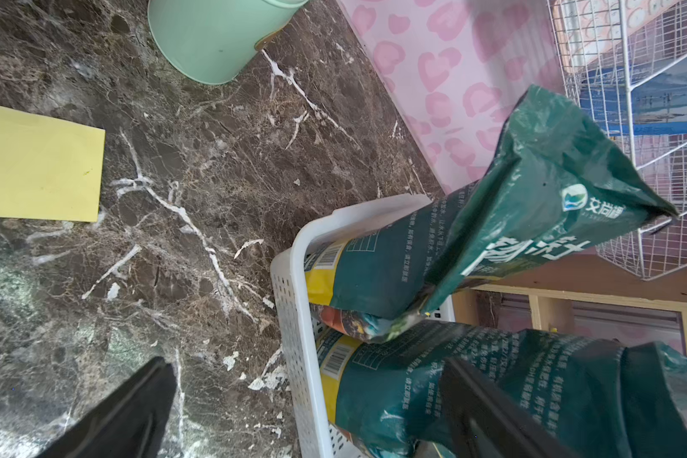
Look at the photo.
In the wrist camera, up or down from the end effector centerline, how far is the yellow sticky note? Report lengths in millimeters. Digits only. Positive means up. 22
Horizontal alignment with the white basket at <326, 448> requires moving which way, left or right? right
gripper pushed 100 mm where it points... still short of the white basket at <326, 448>? Answer yes or no. no
To point the jaws dead-on at the mint-green cup, how much should they move horizontally and vertically in the gripper frame? Report lengths in millimeters. Digits only. Use signs: + is right and up. -66, 122
